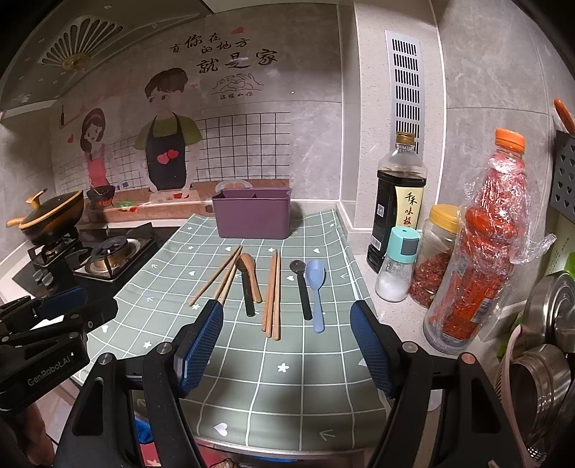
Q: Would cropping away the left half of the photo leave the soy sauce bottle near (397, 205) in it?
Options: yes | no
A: yes
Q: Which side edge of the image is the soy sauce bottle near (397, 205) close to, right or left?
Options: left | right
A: right
